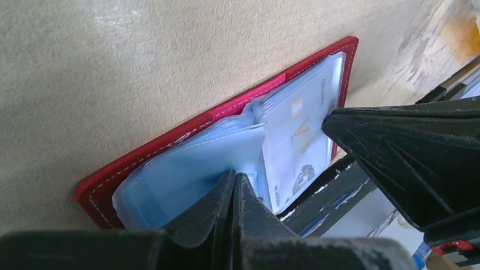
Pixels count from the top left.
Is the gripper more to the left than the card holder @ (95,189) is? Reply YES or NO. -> NO.
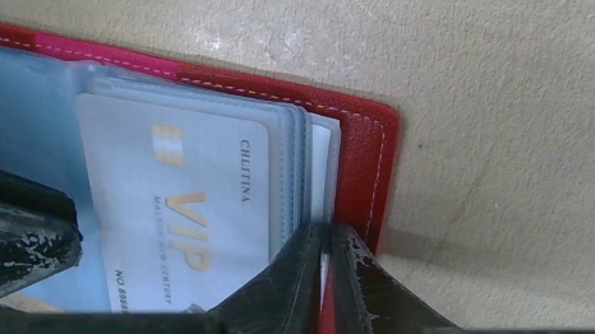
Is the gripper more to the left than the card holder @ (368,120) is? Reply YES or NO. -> YES.
